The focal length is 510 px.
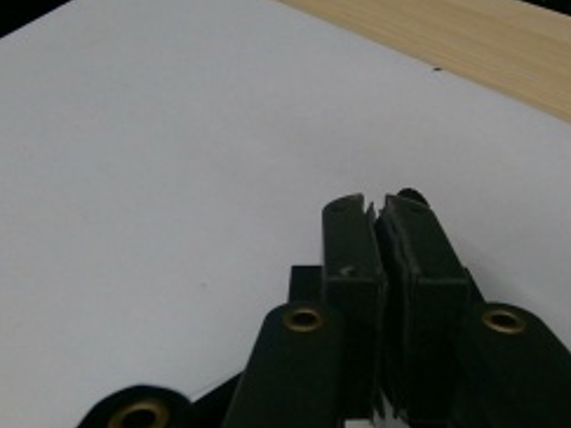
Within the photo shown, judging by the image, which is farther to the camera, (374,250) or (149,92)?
(149,92)

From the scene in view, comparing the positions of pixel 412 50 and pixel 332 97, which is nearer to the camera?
pixel 332 97

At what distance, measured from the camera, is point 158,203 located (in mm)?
188

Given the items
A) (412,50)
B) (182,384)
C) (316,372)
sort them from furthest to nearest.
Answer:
(412,50), (182,384), (316,372)

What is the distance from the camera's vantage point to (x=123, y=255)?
0.176 metres

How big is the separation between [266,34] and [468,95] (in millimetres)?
102

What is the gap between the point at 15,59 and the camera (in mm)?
266

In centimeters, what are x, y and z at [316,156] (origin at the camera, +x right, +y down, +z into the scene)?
(1.2, -2.1, 18.9)

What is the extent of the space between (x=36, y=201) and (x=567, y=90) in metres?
0.227

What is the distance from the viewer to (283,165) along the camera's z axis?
18.9 centimetres

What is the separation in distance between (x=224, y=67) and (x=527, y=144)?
0.441 feet

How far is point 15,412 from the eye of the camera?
14.8 centimetres

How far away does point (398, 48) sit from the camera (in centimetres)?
25.6

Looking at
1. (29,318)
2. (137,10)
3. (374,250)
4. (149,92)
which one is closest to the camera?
(374,250)

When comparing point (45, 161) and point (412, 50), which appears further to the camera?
point (412, 50)

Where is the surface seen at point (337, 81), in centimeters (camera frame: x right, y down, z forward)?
(2.2, -5.6, 21.4)

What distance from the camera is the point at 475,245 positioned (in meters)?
0.154

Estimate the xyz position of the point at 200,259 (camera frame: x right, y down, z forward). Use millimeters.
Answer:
(-27, 15, 169)

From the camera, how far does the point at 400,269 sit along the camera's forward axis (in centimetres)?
8.1

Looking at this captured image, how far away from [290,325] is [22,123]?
205 mm

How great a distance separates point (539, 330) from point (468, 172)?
0.114 meters

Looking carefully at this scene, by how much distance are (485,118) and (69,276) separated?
0.516 ft

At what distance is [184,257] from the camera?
17.1cm
